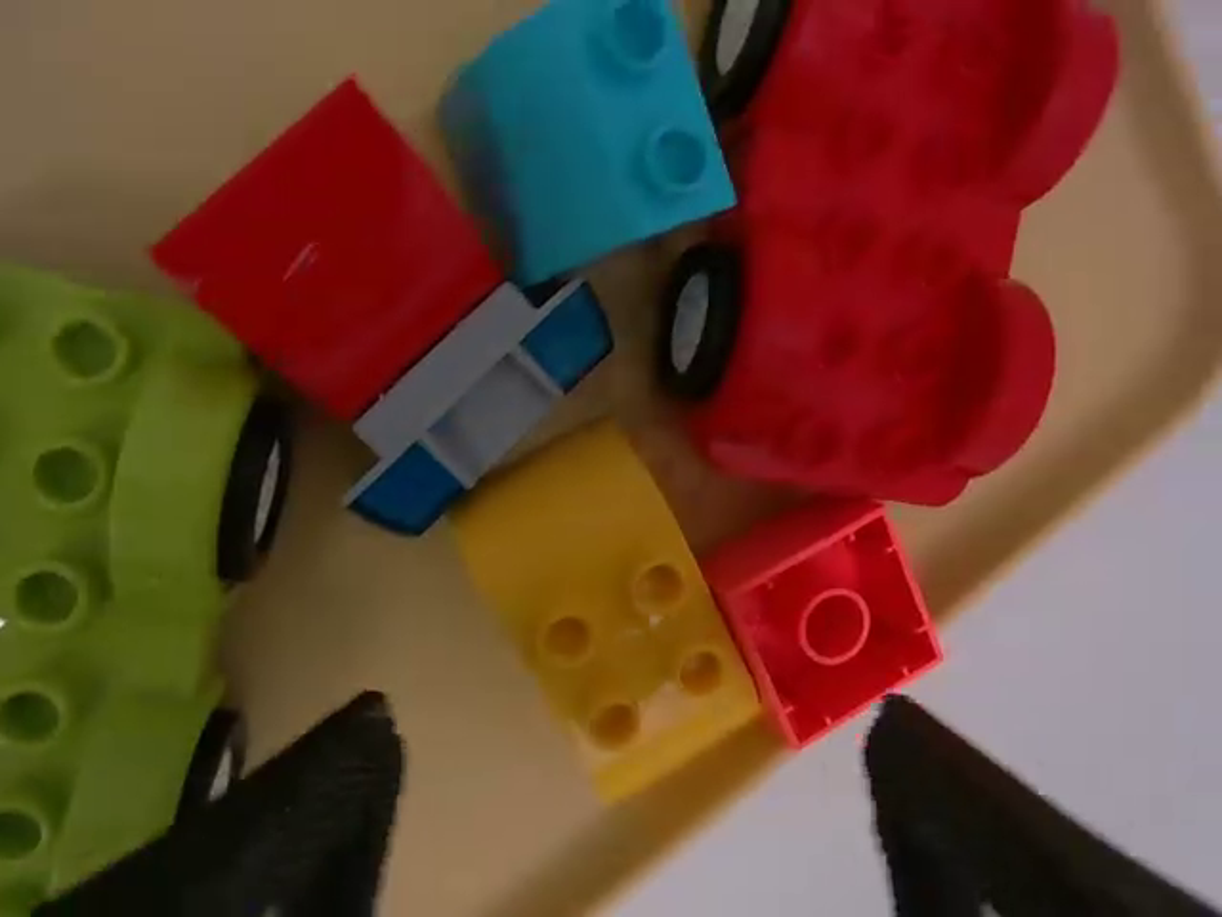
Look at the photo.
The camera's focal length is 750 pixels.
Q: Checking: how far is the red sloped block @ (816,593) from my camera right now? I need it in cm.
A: Approximately 12.5 cm.
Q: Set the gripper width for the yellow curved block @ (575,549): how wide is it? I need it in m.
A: Approximately 0.031 m.
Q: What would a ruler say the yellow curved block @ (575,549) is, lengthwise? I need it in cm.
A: Approximately 5.7 cm.
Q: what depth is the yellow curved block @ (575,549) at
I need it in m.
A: Approximately 0.117 m.
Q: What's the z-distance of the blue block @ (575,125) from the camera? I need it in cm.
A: Approximately 9.9 cm.
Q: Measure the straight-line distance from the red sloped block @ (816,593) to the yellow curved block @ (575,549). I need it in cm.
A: Approximately 4.1 cm.
